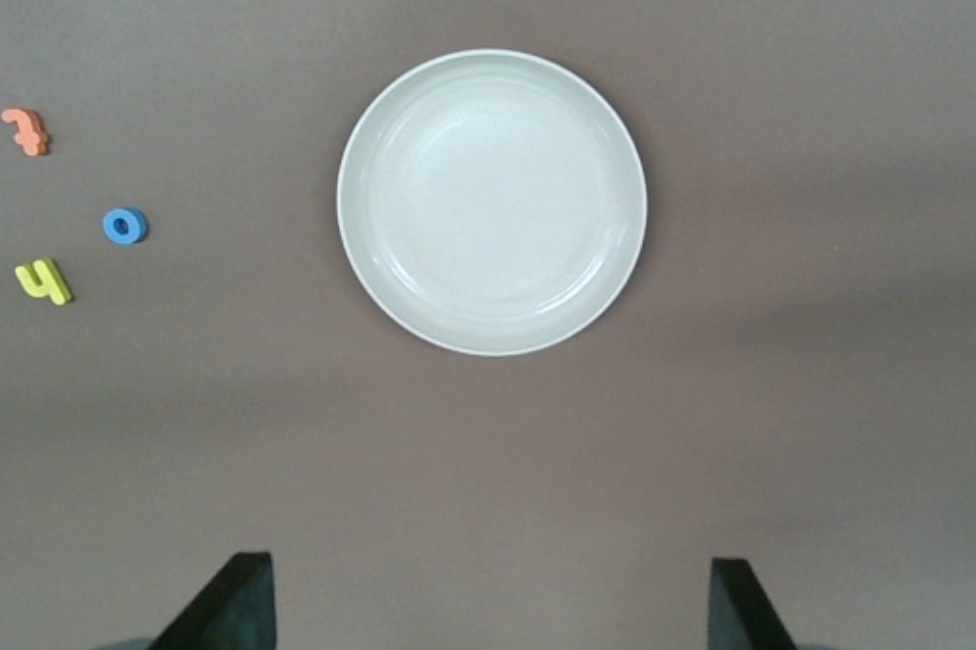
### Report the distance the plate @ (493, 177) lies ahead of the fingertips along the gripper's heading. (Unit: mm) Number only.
337

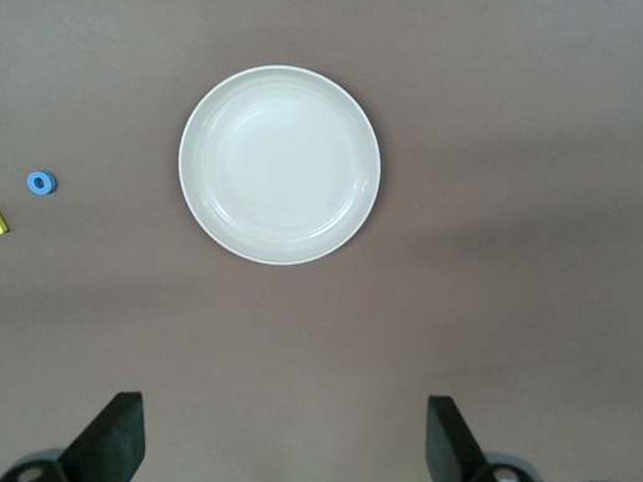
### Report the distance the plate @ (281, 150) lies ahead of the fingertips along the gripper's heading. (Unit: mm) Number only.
337

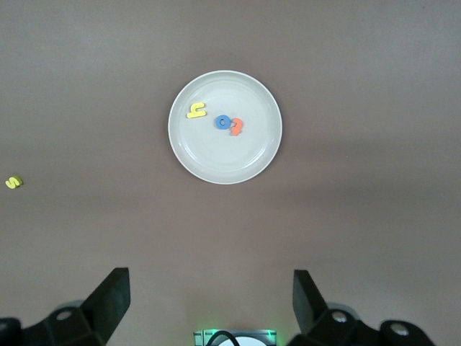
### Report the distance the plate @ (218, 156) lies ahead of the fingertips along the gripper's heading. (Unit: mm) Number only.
363

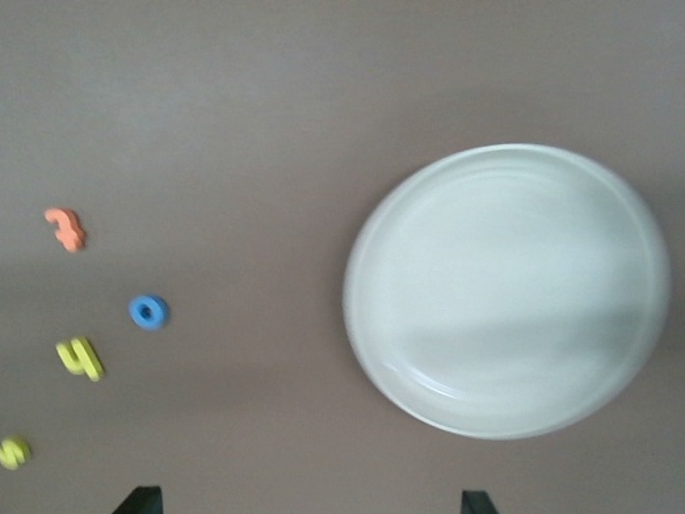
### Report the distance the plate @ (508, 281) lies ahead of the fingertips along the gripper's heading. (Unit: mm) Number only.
184

